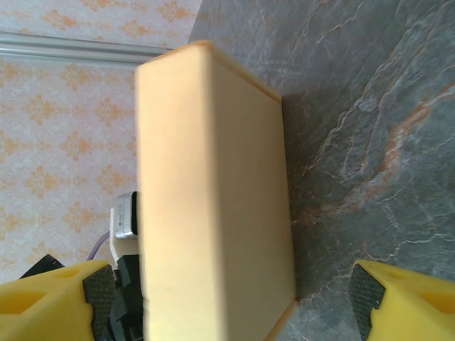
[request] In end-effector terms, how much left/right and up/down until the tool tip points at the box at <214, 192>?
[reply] 0.8 cm left; 0.6 cm up
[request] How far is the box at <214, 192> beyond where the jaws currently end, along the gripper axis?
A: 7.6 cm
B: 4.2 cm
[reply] B
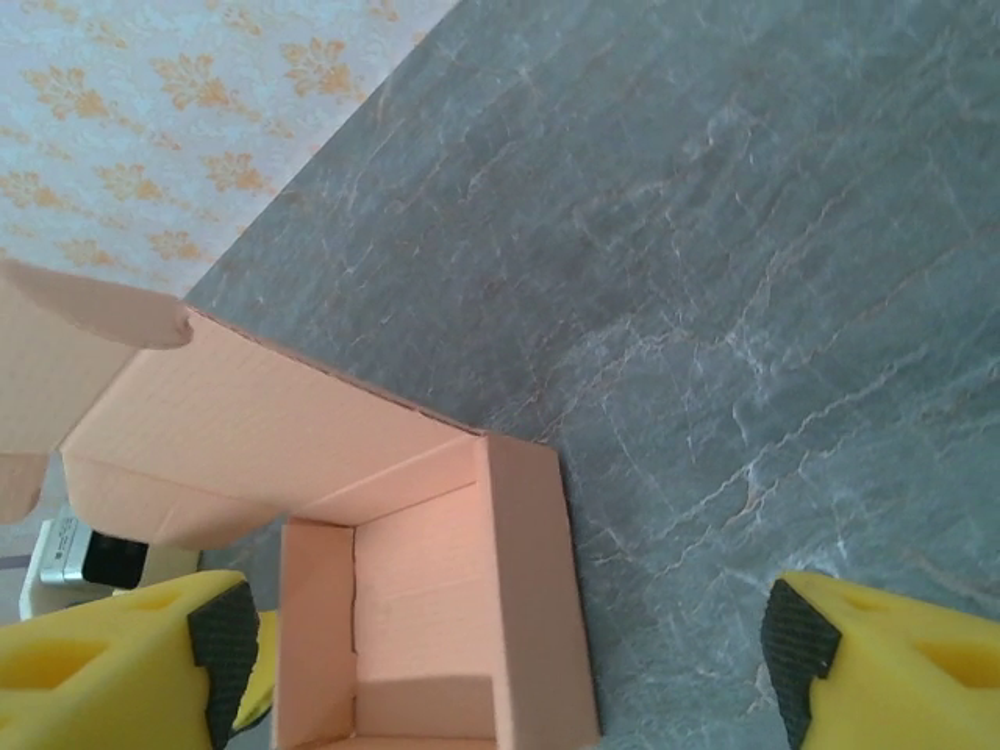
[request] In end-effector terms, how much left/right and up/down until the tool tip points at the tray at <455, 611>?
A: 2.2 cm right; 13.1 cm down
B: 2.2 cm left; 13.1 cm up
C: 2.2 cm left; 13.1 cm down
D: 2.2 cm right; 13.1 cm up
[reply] C
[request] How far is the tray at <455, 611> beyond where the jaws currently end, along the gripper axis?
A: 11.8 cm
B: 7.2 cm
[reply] A
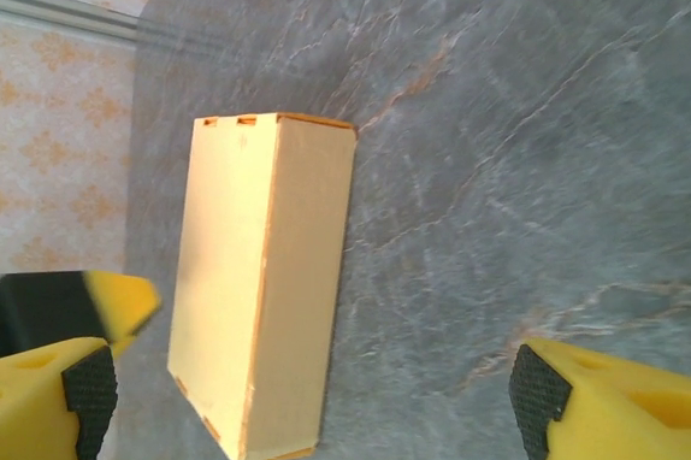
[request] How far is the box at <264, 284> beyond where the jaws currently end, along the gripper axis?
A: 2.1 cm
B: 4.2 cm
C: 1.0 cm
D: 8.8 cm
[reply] D
